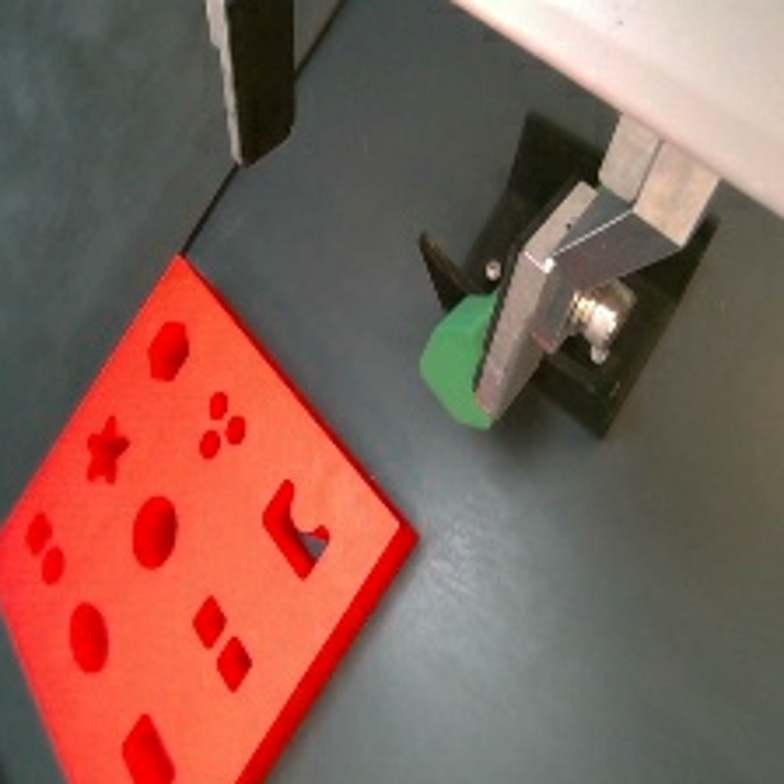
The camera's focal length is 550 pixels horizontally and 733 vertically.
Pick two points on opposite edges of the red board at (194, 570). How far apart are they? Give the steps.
Actual size ≈ 24.6 cm
Edge pixels: (41, 470), (334, 661)
Apparent size = √((334 − 41)² + (661 − 470)²) = 350 px
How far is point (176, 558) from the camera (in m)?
0.350
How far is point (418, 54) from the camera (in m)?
0.439
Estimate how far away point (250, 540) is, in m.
0.334
